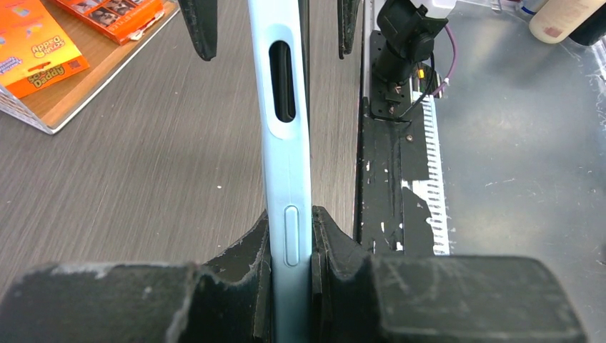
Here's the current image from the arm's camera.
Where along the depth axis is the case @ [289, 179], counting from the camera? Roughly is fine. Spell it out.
eight centimetres
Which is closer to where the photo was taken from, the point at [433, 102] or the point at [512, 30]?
the point at [433, 102]
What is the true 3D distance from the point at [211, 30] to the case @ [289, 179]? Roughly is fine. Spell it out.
eleven centimetres
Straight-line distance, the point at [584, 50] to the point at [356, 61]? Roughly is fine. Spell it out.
fifty-two centimetres
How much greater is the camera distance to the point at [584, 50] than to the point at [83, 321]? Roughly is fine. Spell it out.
sixty-three centimetres
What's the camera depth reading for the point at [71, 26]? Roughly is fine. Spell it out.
forty-nine centimetres
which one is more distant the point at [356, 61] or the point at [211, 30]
the point at [356, 61]
